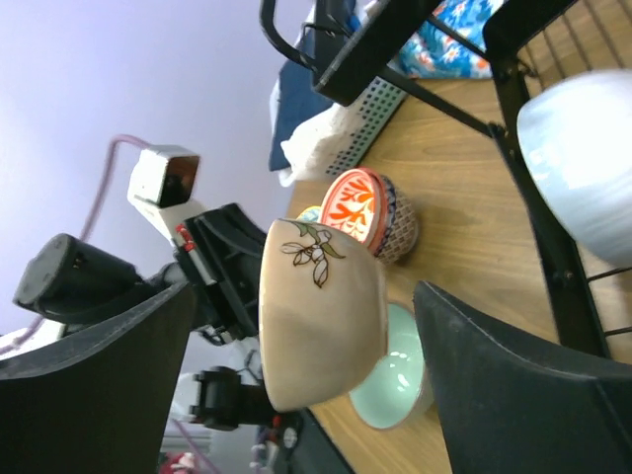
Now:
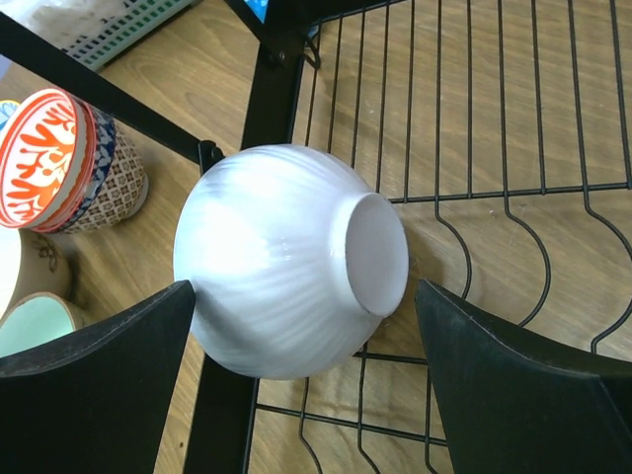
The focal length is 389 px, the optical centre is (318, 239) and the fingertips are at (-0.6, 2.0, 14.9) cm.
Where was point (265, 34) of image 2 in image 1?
[493, 60]
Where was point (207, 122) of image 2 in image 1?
[449, 157]
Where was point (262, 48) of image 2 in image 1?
[494, 71]
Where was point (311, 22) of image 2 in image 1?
[517, 47]
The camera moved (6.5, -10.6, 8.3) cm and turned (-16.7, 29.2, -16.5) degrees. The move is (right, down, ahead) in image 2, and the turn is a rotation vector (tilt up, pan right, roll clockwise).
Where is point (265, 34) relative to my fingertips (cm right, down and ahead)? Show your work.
Same point in image 1: (493, 60)
Lens distortion: small
With the camera's turn undone = (493, 60) rotated by (16.7, -29.2, 16.5) degrees = (357, -31)
Shift in x = 357 - 265 = 92 px
Pixels from centre = 357 - 318 = 39 px
Depth = (focal length * move right - pixels from centre * move ahead) / shift = (389 * 6.5 - 39 * 8.3) / 92 = (2528.5 - 323.7) / 92 = 2204.8 / 92 = 24.0 cm
Right of the camera ~ -3.3 cm
Down from the camera ~ -12.8 cm
From the fingertips = (right, down, depth) - fingertips = (-3.3, -12.8, 24.0) - (-0.6, 2.0, 14.9) = (-2.7, -14.8, 9.1) cm
If I closed now, would that point be between the fingertips? no
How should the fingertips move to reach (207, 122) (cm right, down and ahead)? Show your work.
Same point in image 1: (449, 157)
Lens distortion: small
With the camera's turn undone = (449, 157) rotated by (16.7, -29.2, 16.5) degrees = (285, 50)
Shift in x = 285 - 207 = 78 px
Pixels from centre = 285 - 318 = -33 px
Depth = (focal length * move right - pixels from centre * move ahead) / shift = (389 * 6.5 - (-33) * 8.3) / 78 = (2528.5 - (-273.9)) / 78 = 2802.4 / 78 = 35.9 cm
Right of the camera = (x - centre x) * depth / focal length = (207 - 318) * 35.9 / 389 = -10.2 cm
Down from the camera = (y - centre y) * depth / focal length = (122 - 239) * 35.9 / 389 = -10.8 cm
From the fingertips = (right, down, depth) - fingertips = (-10.2, -10.8, 35.9) - (-0.6, 2.0, 14.9) = (-9.6, -12.8, 21.0) cm
If I closed now, would that point be between the fingertips? no
